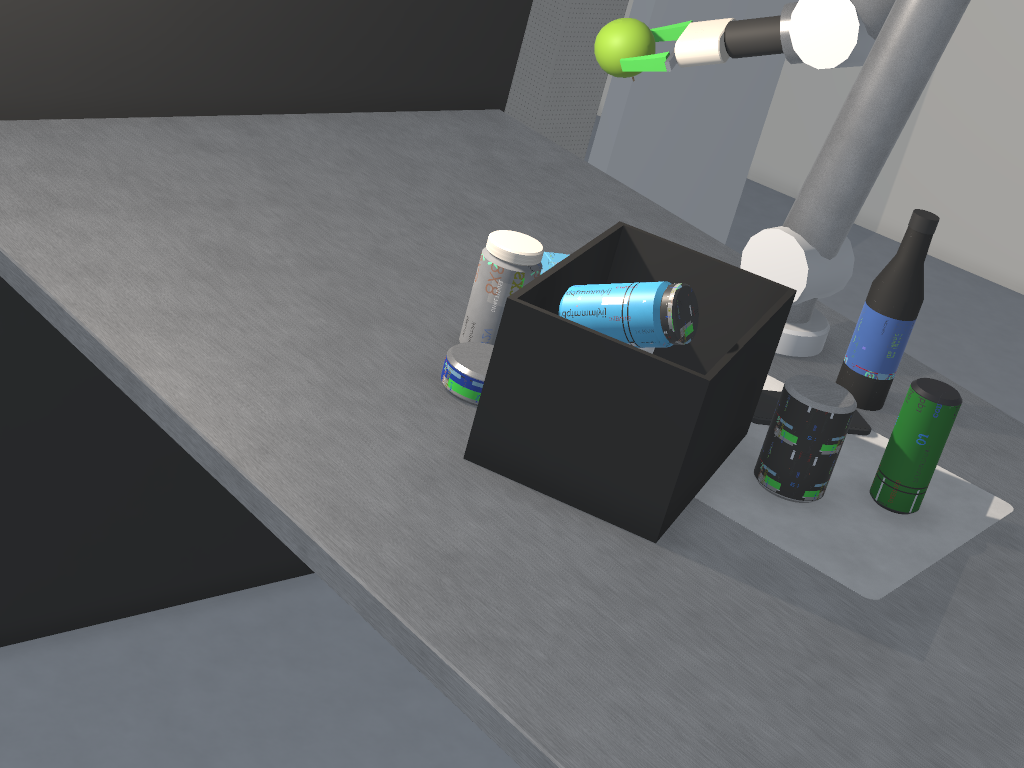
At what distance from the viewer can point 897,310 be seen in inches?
77.78

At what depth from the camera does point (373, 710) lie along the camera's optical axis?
2.663 meters

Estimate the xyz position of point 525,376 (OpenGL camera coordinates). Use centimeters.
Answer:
(1.2, 0.7, -163.1)

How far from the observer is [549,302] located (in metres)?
1.721

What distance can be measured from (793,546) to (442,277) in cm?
58.1

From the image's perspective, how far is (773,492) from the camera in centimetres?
177.4

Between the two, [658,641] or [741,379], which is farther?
[741,379]

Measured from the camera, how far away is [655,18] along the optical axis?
3863mm

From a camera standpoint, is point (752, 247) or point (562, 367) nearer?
point (562, 367)

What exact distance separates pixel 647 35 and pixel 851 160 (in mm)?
339

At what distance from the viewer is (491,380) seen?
1.646 m

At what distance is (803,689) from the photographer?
1.476 metres

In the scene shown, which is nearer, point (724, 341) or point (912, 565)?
point (912, 565)

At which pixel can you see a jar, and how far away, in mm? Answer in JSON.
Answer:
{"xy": [635, 311], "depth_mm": 1628}

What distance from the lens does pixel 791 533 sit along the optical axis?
171.5 cm

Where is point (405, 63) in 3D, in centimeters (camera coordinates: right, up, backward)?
(-15.2, 45.6, -254.1)

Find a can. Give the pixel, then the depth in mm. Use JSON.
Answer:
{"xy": [804, 438], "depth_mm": 1743}

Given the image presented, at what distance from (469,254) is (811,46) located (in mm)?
470

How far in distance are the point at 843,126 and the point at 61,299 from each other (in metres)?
0.878
